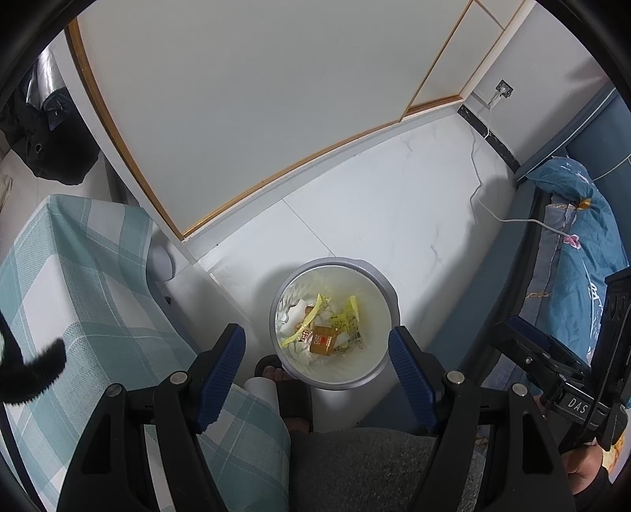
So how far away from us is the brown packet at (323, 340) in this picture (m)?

around 0.504m

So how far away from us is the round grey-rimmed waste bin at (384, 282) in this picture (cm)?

around 38.2cm

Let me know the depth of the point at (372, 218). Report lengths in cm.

around 68.5cm

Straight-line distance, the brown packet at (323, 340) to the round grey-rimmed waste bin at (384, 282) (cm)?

around 20.3cm

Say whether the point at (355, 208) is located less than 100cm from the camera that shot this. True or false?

true

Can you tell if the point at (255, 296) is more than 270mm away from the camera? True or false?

true

